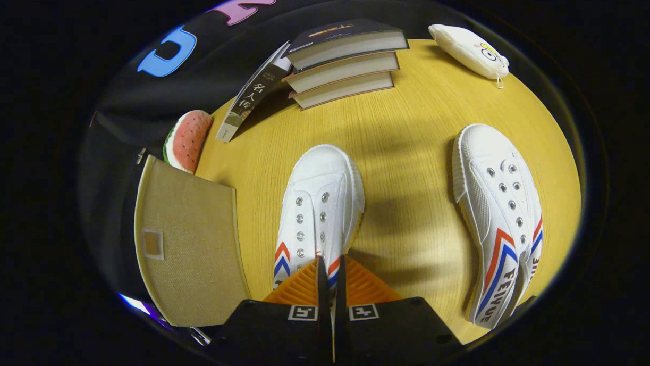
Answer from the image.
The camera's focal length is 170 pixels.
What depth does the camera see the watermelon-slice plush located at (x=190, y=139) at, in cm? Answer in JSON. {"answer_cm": 40.3}
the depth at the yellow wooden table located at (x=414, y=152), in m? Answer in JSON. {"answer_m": 0.175}
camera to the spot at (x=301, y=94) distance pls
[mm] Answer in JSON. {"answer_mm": 249}
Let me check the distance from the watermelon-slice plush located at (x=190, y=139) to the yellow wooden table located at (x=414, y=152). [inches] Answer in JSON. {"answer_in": 22.7}
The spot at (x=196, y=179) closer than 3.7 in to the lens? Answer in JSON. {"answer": false}
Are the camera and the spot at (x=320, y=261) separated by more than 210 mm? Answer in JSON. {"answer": false}
